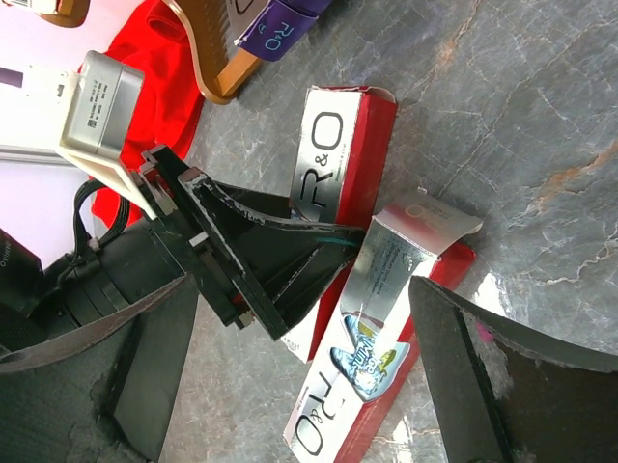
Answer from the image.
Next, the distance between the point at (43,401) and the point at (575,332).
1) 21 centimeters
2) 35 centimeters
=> 1
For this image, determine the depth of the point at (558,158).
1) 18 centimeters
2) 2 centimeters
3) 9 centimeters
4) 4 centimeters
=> 1
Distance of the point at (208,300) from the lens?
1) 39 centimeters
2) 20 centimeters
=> 2
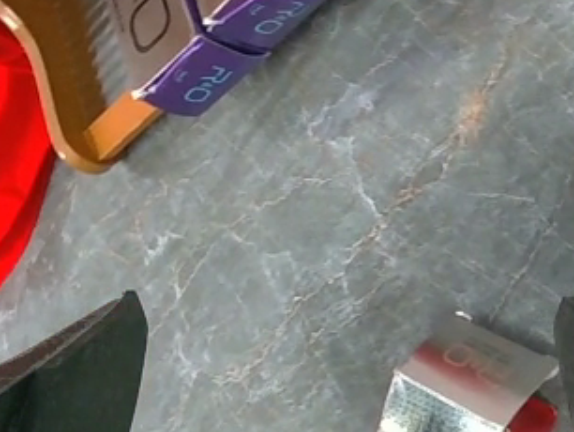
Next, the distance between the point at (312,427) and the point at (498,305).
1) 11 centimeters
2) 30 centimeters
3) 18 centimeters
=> 1
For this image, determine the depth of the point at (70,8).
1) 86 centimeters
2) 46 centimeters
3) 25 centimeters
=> 2
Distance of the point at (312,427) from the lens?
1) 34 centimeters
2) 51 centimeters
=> 1
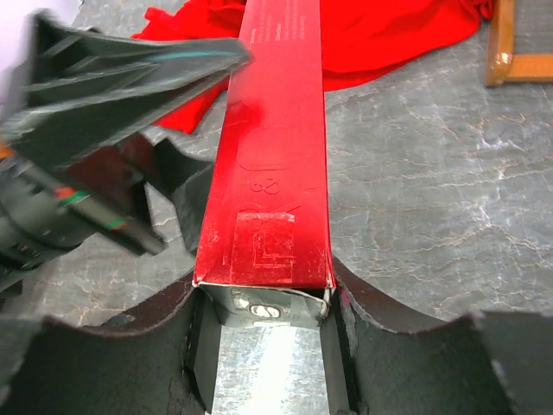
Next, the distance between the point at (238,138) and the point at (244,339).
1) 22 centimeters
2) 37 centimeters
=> 1
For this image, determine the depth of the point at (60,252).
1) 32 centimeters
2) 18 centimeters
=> 2
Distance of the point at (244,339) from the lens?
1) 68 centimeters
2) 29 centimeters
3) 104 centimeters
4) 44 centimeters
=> 2
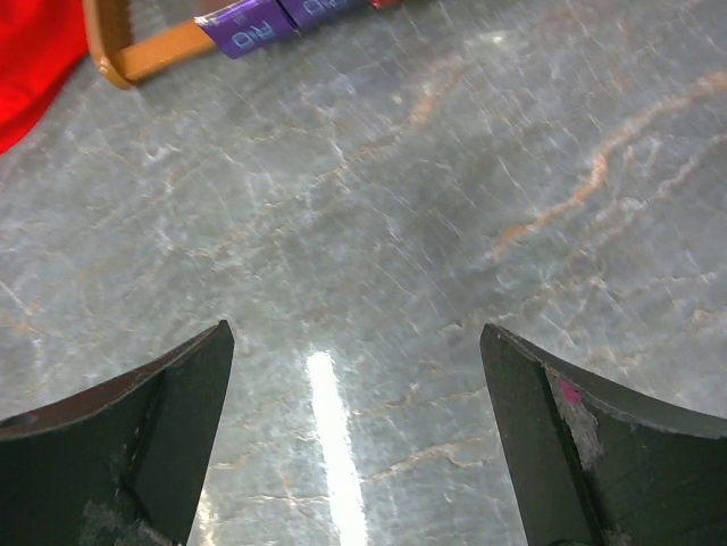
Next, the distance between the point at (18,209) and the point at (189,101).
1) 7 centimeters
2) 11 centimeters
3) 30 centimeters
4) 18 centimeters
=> 4
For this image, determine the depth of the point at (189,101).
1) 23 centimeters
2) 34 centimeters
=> 2
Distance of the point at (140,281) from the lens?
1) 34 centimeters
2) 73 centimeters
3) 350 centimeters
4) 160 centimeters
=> 1
